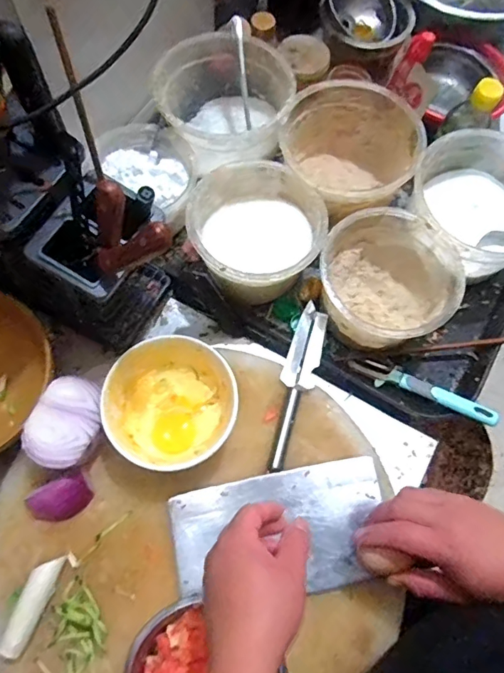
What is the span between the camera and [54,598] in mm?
481

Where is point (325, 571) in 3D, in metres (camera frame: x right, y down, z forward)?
(0.075, 0.238, 0.497)

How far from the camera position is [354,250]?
1.942 feet

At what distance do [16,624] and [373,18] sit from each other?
0.888 meters

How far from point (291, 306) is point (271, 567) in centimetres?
33.2

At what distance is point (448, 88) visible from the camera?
0.751 m

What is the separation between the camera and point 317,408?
1.823 feet

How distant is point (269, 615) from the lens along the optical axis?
1.112ft

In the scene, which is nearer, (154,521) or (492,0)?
(154,521)

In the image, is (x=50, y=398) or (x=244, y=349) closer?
(x=50, y=398)

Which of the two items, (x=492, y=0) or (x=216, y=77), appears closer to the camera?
(x=216, y=77)

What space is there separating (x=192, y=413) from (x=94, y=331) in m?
0.161

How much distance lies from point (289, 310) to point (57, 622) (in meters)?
0.415

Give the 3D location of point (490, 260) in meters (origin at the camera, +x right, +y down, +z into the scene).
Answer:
(0.272, -0.086, 0.557)

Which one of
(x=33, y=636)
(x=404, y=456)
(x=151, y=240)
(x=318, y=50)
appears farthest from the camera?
(x=318, y=50)

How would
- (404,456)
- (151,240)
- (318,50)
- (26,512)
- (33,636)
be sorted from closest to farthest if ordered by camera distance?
(151,240), (33,636), (26,512), (404,456), (318,50)

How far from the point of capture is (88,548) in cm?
50.1

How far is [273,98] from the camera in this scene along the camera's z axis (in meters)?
0.670

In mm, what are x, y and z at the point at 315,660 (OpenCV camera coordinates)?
(62, 314, 474)

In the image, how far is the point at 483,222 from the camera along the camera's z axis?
0.676 m

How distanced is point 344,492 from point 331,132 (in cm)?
47.0

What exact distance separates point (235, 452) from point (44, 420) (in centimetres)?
20.0

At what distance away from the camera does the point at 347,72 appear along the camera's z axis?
0.644m
